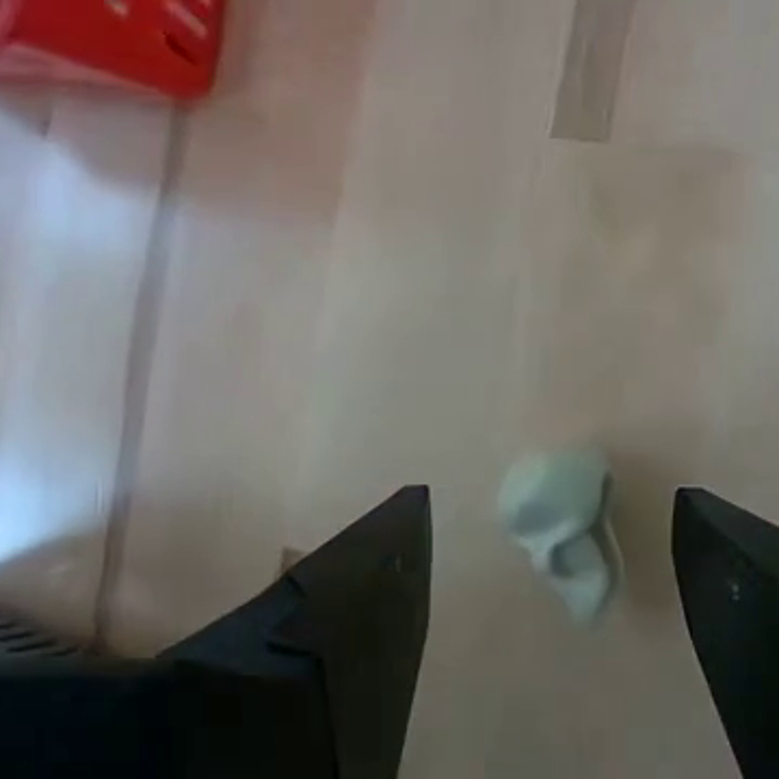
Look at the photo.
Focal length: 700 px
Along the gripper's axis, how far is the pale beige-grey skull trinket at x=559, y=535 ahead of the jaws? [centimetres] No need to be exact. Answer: 2 centimetres
